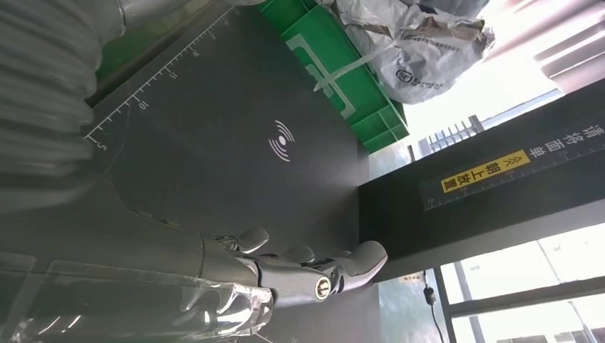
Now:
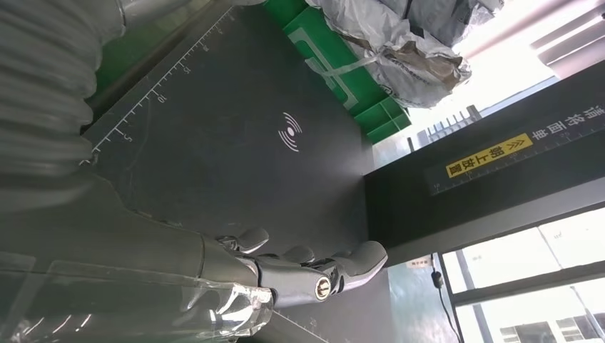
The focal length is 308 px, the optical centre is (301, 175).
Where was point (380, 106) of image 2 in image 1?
[378, 116]
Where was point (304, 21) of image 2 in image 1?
[303, 28]
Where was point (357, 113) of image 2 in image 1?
[353, 122]
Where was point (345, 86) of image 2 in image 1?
[343, 94]
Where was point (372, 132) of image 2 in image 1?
[369, 141]
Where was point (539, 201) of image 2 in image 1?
[534, 222]
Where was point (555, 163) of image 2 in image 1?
[552, 183]
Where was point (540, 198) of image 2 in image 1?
[536, 218]
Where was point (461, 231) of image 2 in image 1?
[454, 248]
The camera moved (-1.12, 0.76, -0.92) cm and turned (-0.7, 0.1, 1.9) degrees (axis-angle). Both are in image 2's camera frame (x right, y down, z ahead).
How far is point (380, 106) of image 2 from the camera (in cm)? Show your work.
Same point in image 1: (378, 116)
Lens distortion: small
With the camera's turn undone = (378, 116) rotated by (0.7, -0.1, -1.9) degrees = (376, 110)
Shift in x = 376 - 380 = -4 px, too small to triangulate
Depth by eye ≈ 56.5 cm
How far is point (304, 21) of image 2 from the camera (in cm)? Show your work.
Same point in image 1: (303, 28)
Lens distortion: small
With the camera's turn undone = (303, 28) rotated by (0.7, -0.1, -1.9) degrees = (298, 23)
Shift in x = 298 - 304 = -6 px, too small to triangulate
Depth by eye ≈ 48.0 cm
